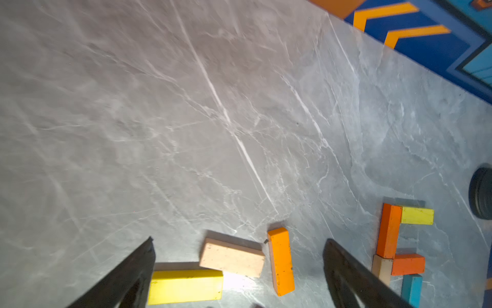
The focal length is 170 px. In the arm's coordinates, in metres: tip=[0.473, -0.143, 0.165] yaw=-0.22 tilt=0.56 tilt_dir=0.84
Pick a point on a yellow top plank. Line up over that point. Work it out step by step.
Yellow top plank: pixel (416, 216)
Where the gripper would land: (209, 192)
Offset right in the picture ≈ 0.388 m
Offset up in the picture ≈ -0.062 m
Picture right, in the arm's axes = (cos(yaw), sin(yaw)) = (cos(-0.22), sin(-0.22)) = (0.976, -0.218)
Picture up, in the arm's axes = (-sin(yaw), cos(yaw)) = (0.218, 0.976)
Move = offset right * picture right + offset up * picture up = 0.388 * (0.976, -0.218) + (-0.062) * (0.218, 0.976) = (0.365, -0.145) m
New position = tip + move = (0.473, -0.143) + (0.365, -0.145) = (0.838, -0.288) m
Distance to move = sqrt(0.365^2 + (-0.145)^2) = 0.393 m
Lined up before moving (within 0.02 m)? 0.393 >= 0.02, so no
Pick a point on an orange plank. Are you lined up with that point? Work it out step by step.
Orange plank: pixel (409, 264)
Where the gripper would land: (209, 192)
Offset right in the picture ≈ 0.372 m
Offset up in the picture ≈ -0.145 m
Picture right, in the arm's axes = (cos(yaw), sin(yaw)) = (cos(-0.22), sin(-0.22)) = (0.976, -0.218)
Picture up, in the arm's axes = (-sin(yaw), cos(yaw)) = (0.218, 0.976)
Move = offset right * picture right + offset up * picture up = 0.372 * (0.976, -0.218) + (-0.145) * (0.218, 0.976) = (0.331, -0.223) m
New position = tip + move = (0.473, -0.143) + (0.331, -0.223) = (0.804, -0.366) m
Distance to move = sqrt(0.331^2 + (-0.223)^2) = 0.399 m
Lined up (within 0.02 m)? 0.399 >= 0.02, so no
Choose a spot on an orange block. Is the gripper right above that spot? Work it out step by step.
Orange block: pixel (279, 243)
Where the gripper would land: (209, 192)
Offset right in the picture ≈ 0.099 m
Offset up in the picture ≈ -0.071 m
Picture right, in the arm's axes = (cos(yaw), sin(yaw)) = (cos(-0.22), sin(-0.22)) = (0.976, -0.218)
Picture up, in the arm's axes = (-sin(yaw), cos(yaw)) = (0.218, 0.976)
Move = offset right * picture right + offset up * picture up = 0.099 * (0.976, -0.218) + (-0.071) * (0.218, 0.976) = (0.081, -0.091) m
New position = tip + move = (0.473, -0.143) + (0.081, -0.091) = (0.554, -0.234) m
Distance to move = sqrt(0.081^2 + (-0.091)^2) = 0.122 m
Lined up (within 0.02 m)? 0.122 >= 0.02, so no
